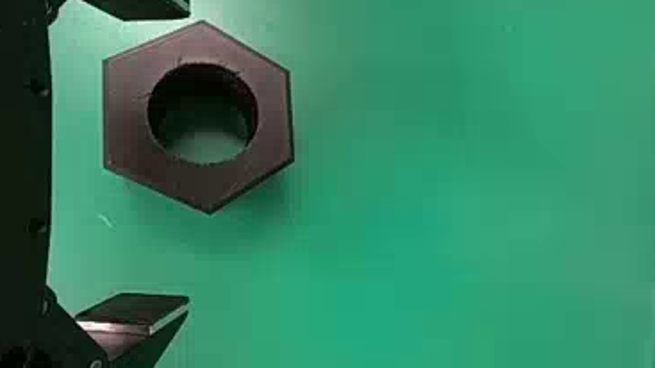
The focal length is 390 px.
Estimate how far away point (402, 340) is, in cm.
27.5
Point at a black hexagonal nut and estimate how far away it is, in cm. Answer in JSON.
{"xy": [198, 50], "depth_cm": 18.9}
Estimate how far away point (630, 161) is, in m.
0.395
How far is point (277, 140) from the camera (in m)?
0.199
